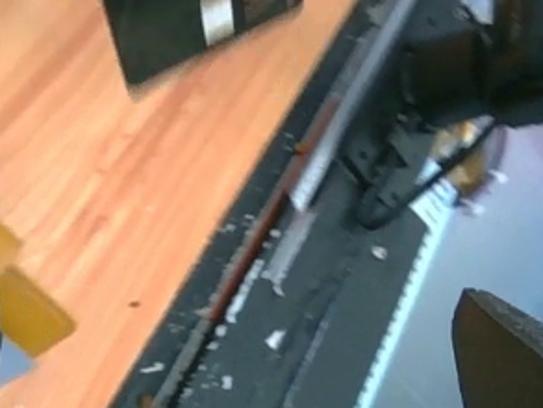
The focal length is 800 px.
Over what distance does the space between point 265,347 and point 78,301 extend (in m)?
0.125

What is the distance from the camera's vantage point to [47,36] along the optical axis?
38.1 centimetres

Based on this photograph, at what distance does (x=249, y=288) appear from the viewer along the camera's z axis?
1.492 ft

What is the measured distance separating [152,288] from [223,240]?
2.23 inches

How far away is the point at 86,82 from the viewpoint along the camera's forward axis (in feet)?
1.292

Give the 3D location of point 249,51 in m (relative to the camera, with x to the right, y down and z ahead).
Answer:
(-0.014, -0.091, 0.476)

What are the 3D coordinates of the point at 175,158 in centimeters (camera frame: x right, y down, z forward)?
(-5.2, -2.4, 42.7)

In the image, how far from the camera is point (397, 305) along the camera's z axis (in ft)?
1.776

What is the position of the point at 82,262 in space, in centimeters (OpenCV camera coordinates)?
(-9.1, 2.8, 38.0)

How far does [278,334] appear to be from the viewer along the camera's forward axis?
0.465 meters

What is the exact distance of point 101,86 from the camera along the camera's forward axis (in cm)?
40.0

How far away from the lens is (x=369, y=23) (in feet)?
1.859

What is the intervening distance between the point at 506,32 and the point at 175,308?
261 mm

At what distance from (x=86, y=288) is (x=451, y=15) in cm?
37.7

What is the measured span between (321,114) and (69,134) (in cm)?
18.8

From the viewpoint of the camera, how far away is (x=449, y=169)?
1.823ft

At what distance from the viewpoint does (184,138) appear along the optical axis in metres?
0.434
